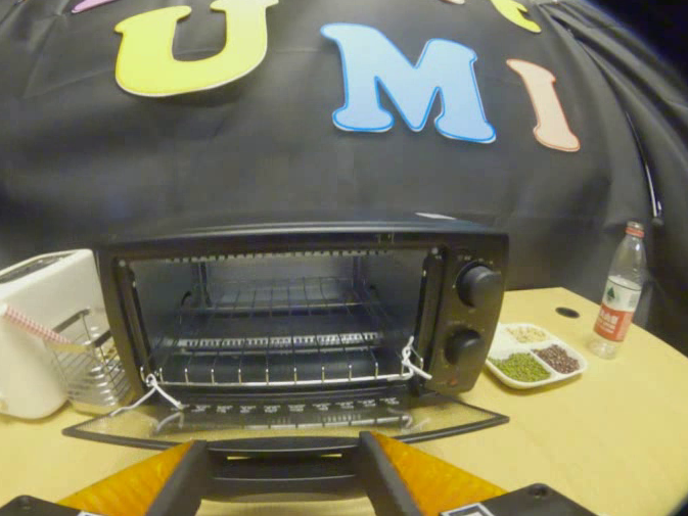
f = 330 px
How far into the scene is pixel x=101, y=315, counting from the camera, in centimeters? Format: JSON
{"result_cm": 32.9}

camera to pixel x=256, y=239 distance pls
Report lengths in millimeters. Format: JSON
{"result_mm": 236}

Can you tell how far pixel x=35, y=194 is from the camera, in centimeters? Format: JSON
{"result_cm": 43.8}

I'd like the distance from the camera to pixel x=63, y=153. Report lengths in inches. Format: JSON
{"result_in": 17.5}

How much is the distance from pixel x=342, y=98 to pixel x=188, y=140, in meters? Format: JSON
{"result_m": 0.306}

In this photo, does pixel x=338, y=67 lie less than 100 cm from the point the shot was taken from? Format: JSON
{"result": true}

